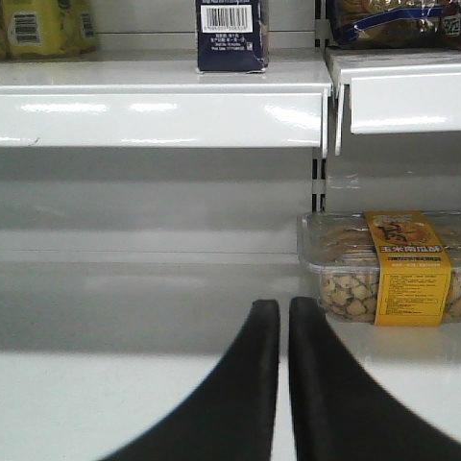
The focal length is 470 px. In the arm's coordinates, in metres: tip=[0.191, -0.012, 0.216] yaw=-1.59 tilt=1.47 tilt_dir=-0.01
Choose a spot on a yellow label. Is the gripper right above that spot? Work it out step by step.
Yellow label: at (414, 261)
Where the gripper would land: (283, 331)
Gap right in the image ≈ 0.137 m
Gap up in the image ≈ 0.325 m
Image right, in the arm's axes = (cos(yaw), sin(yaw)) = (cos(-1.59), sin(-1.59)) = (-0.019, -1.000)
Image up, in the arm's axes = (-sin(yaw), cos(yaw)) = (1.000, -0.019)
Move = gap right × image right + gap up × image up = 0.137 × (-0.019, -1.000) + 0.325 × (1.000, -0.019) = (0.322, -0.143) m
Goal = tip + move = (0.191, -0.012) + (0.322, -0.143) = (0.513, -0.155) m
Length of the move = √(0.322² + (-0.143)²) = 0.352 m
Lined up (within 0.02 m)? 0.352 ≥ 0.02, so no
